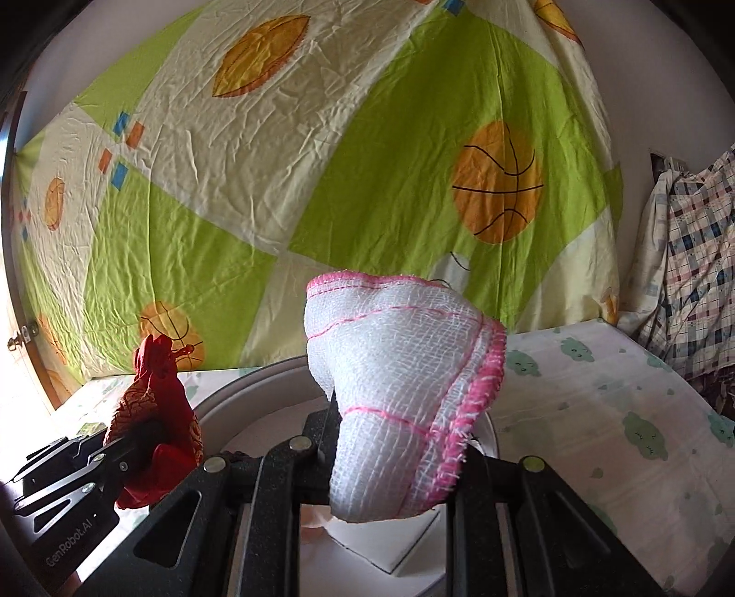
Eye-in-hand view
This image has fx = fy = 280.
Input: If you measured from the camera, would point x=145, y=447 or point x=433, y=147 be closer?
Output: Point x=145, y=447, I think.
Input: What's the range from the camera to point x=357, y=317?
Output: Estimated at 11.3 centimetres.
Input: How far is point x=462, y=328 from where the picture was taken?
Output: It's 9.3 centimetres away.
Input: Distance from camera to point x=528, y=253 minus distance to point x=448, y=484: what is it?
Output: By about 27.7 centimetres.
